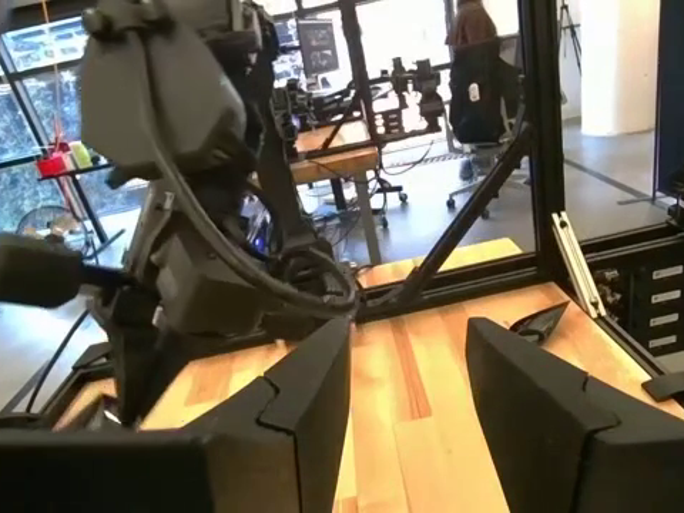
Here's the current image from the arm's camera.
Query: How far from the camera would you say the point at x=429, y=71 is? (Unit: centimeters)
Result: 232.5 centimeters
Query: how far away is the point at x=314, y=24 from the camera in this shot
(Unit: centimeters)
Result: 308.5 centimeters
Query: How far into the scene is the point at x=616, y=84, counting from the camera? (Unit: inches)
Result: 143.2 inches
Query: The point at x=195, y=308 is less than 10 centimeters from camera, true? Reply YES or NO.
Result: NO
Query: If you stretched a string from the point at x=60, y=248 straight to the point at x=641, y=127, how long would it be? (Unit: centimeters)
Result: 447.9 centimeters
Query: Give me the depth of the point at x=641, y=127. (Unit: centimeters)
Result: 369.0 centimeters
